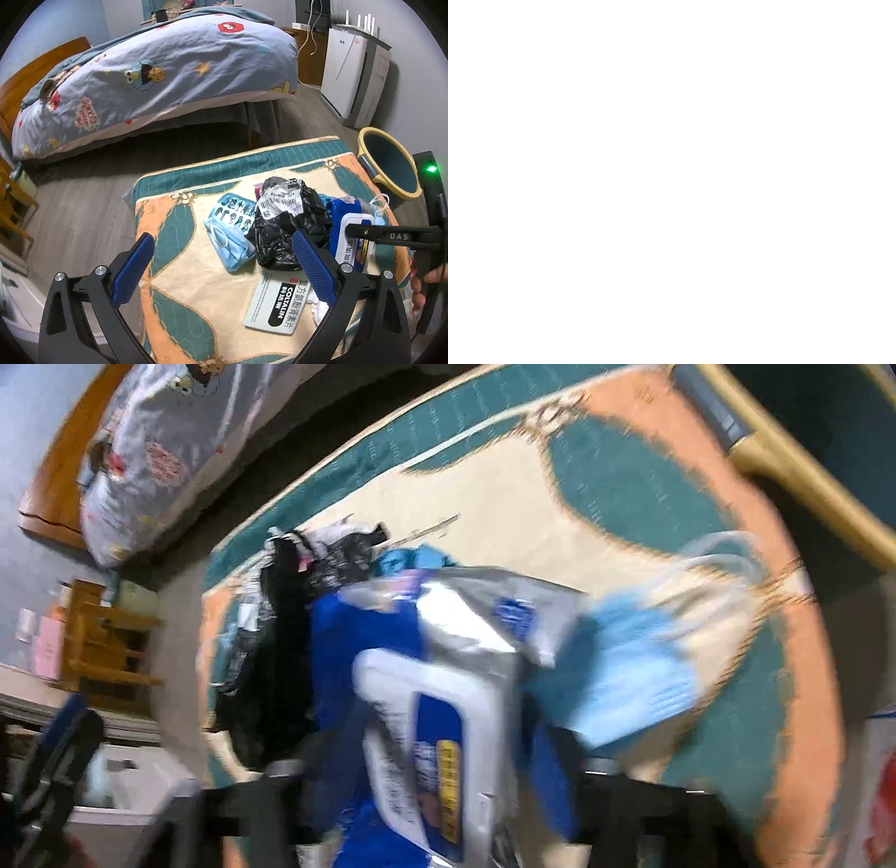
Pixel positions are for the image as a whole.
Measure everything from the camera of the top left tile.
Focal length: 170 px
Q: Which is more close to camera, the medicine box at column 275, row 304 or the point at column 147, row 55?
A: medicine box at column 275, row 304
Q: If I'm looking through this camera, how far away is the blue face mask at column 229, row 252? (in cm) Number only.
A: 22.3
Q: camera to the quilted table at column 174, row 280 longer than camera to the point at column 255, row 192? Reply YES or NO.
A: NO
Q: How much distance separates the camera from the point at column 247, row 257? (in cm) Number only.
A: 21.3
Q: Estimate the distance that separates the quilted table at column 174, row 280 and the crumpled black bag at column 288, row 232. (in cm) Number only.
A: 18.0
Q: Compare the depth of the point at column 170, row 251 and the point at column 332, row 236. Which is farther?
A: point at column 170, row 251
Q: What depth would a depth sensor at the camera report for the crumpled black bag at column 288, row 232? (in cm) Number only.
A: 19.7
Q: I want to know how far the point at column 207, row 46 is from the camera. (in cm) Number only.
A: 37.3
